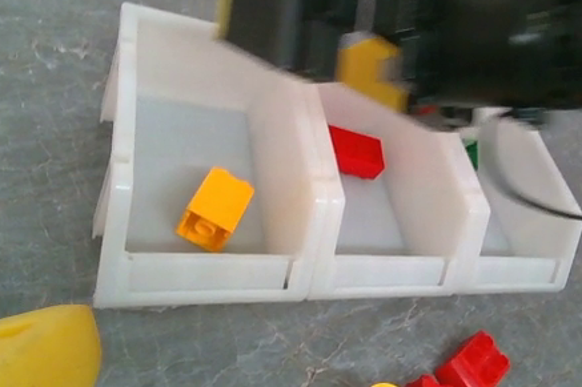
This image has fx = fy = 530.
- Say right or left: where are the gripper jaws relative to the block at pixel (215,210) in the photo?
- Right
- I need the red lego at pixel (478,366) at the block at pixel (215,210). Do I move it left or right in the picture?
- Left
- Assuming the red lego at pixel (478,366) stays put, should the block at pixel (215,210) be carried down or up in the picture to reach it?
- Down
